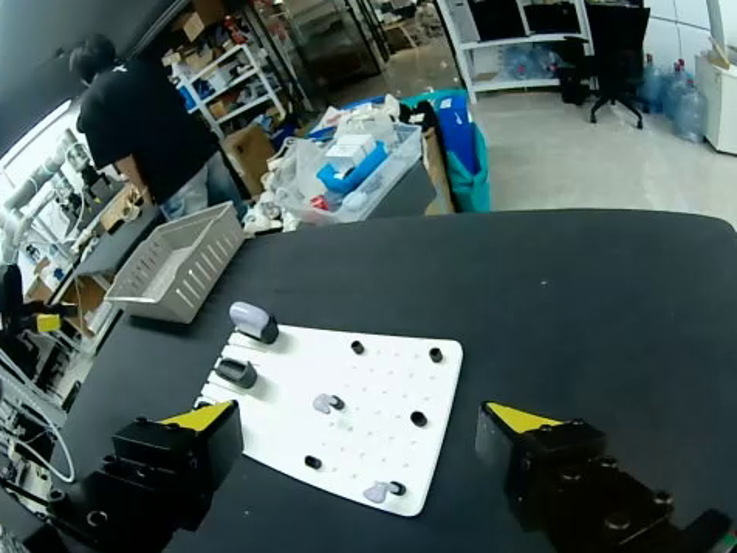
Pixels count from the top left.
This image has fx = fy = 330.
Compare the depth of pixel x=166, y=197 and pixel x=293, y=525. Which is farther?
Pixel x=166, y=197, by depth.
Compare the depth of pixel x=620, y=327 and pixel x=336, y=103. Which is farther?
Pixel x=336, y=103, by depth.
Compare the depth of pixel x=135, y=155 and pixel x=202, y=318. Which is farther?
Pixel x=135, y=155, by depth.
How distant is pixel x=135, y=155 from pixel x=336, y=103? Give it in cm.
Close to 360.7cm.
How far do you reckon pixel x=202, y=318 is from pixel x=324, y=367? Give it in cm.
Close to 28.6cm.
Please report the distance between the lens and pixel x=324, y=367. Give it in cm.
Its depth is about 32.3cm.
